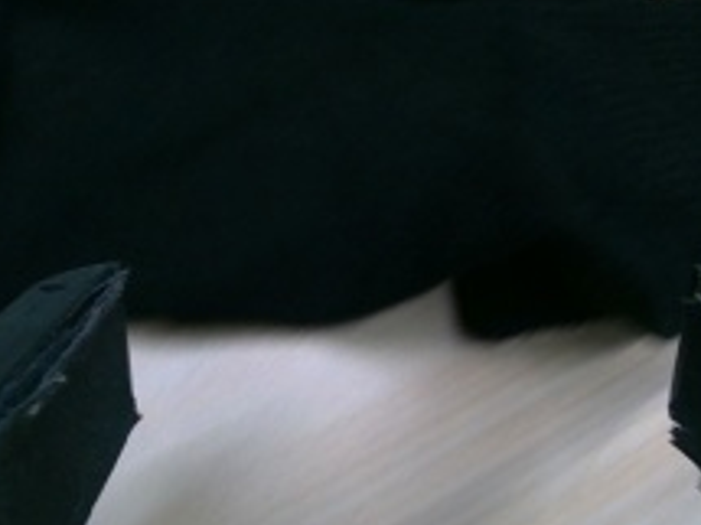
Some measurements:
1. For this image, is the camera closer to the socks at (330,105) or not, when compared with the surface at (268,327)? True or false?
False
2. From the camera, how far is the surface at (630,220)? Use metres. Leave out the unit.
0.147
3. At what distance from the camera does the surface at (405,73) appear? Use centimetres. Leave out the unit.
16.3
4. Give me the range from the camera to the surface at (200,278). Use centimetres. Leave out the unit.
13.6
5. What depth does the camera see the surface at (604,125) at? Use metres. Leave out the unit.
0.162
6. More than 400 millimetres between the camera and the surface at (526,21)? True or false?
False
